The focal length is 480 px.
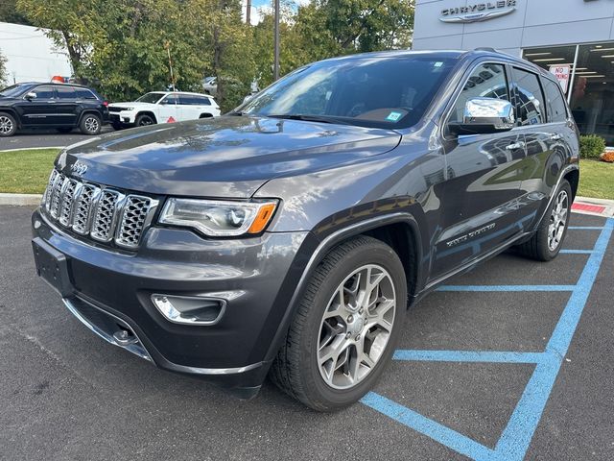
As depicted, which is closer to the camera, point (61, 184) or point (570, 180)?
point (61, 184)

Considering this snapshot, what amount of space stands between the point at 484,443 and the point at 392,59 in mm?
2468

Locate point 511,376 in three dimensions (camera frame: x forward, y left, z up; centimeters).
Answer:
(274, -118, -84)

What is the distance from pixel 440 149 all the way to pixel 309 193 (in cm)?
105

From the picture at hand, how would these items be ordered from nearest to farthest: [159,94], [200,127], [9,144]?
[200,127] < [9,144] < [159,94]

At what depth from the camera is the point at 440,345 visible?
3096 millimetres

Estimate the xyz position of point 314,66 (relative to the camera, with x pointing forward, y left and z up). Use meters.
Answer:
(3.85, -0.06, 1.32)

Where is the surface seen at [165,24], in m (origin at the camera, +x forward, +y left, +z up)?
(20.14, 5.99, 8.72)

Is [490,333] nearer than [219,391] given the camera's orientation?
No

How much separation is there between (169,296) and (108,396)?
100cm

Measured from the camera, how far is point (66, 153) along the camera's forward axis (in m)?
2.62

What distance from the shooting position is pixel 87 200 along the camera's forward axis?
2.21 metres

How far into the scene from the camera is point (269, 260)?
1.87 meters

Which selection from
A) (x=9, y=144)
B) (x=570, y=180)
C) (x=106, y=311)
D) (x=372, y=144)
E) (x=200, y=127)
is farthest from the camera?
(x=9, y=144)

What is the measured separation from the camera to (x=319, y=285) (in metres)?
2.06

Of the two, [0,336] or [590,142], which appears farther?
[590,142]

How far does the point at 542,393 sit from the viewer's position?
258cm

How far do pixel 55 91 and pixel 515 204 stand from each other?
16.0 meters

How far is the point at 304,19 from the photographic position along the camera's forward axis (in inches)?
1046

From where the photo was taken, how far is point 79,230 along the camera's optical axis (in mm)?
2215

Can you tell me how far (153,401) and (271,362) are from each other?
32.2 inches

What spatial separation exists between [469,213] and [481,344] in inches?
34.1

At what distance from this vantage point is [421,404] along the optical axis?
2.48 m
